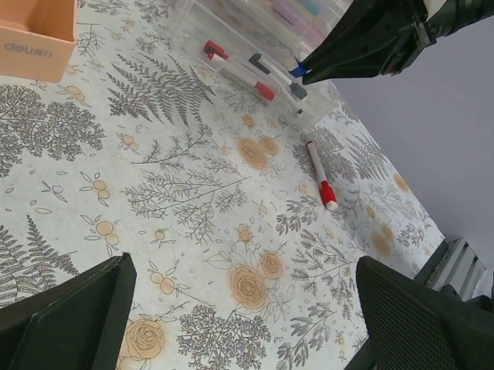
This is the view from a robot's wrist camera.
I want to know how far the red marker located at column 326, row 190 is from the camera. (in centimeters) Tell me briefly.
48.4 cm, roughly.
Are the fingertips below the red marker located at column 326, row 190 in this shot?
Yes.
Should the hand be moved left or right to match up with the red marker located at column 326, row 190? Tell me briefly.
Should be right.
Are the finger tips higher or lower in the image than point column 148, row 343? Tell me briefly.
In the image, the finger tips appear higher than point column 148, row 343.
